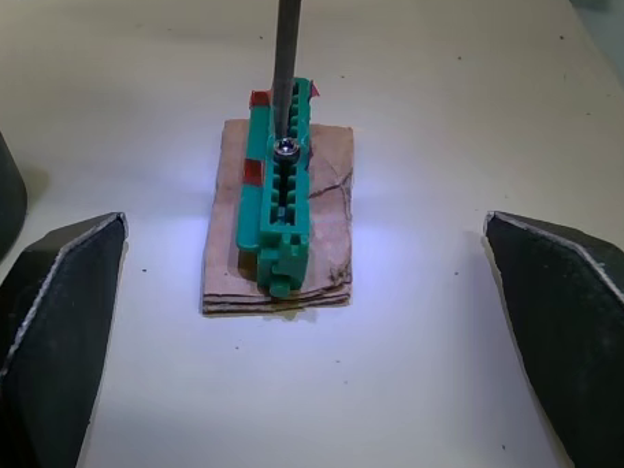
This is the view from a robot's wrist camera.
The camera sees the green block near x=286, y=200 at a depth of 98 mm.
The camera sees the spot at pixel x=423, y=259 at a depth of 107 mm.
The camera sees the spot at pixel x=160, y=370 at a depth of 88 mm.
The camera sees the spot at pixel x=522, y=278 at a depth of 93 mm.
